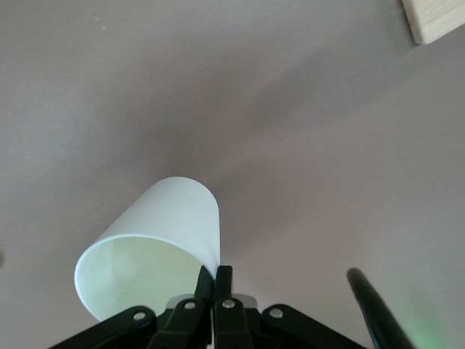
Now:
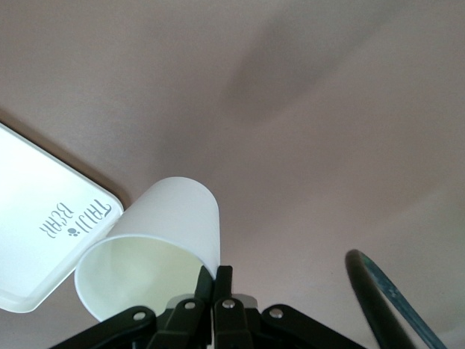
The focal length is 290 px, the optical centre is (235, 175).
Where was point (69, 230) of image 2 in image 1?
out of view
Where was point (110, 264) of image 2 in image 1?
moved
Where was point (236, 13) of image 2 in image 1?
[105, 148]
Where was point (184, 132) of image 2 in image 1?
[57, 219]
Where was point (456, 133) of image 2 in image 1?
[284, 263]
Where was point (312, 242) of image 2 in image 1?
hidden
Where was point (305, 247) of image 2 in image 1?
hidden
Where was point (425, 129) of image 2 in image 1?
[258, 256]
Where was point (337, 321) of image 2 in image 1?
out of view
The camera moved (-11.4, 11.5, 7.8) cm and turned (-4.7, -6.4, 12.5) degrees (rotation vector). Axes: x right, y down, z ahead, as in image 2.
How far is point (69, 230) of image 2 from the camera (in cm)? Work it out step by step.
Same point in image 1: out of view, so can't triangulate
Estimated depth ≈ 38.0 cm
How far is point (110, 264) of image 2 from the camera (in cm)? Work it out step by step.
Same point in image 1: it moved, so can't triangulate
Estimated depth ≈ 17.0 cm
